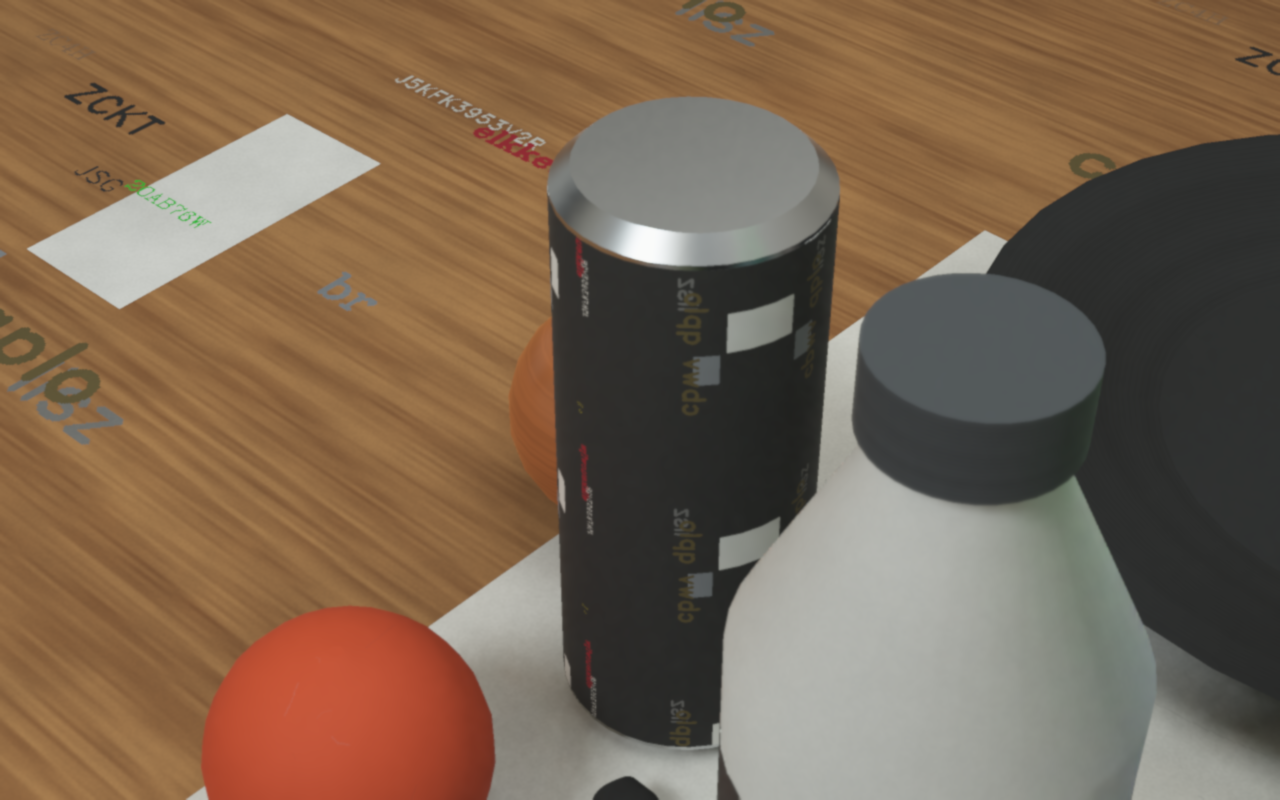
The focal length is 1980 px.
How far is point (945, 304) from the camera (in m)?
0.249
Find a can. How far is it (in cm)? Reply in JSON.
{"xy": [681, 390], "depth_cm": 35.6}
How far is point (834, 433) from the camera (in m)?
0.504
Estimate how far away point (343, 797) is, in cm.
35.9
